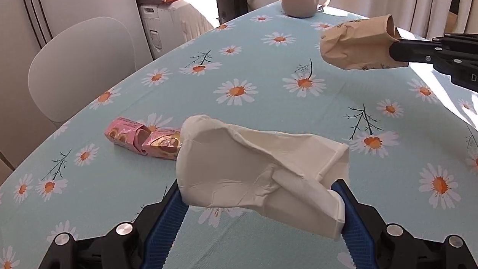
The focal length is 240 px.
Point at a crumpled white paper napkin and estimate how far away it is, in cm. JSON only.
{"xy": [259, 169], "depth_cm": 10.5}
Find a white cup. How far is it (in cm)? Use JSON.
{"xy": [303, 0], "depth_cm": 49.7}
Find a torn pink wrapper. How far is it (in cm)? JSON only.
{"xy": [144, 137], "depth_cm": 24.4}
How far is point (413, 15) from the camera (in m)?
0.665
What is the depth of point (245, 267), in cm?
16.4
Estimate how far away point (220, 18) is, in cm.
118.4
